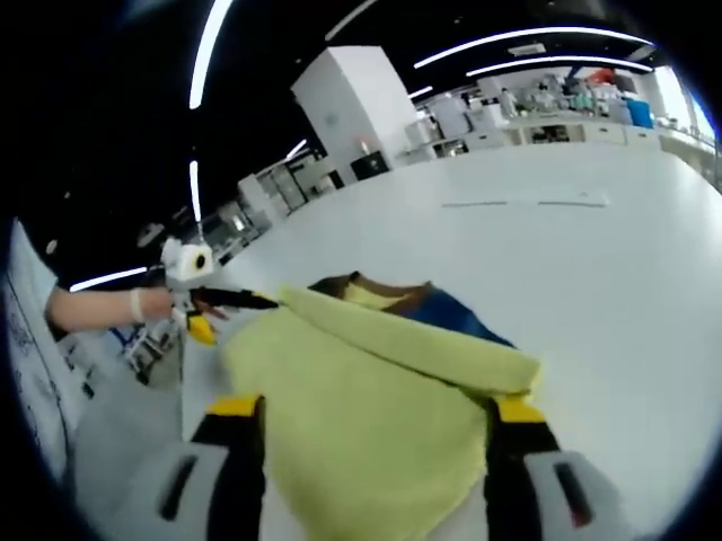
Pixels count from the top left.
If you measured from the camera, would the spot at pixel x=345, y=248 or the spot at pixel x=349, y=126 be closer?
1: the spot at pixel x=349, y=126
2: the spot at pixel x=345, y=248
2
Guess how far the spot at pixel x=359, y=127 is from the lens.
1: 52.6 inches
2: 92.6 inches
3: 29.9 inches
2
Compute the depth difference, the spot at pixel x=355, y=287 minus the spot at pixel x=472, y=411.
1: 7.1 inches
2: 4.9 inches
1
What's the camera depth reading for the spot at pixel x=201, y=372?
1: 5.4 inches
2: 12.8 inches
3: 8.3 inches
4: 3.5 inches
2
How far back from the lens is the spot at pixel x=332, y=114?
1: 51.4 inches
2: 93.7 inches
2
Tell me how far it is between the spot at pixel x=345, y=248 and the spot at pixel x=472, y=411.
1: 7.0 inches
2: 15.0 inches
2
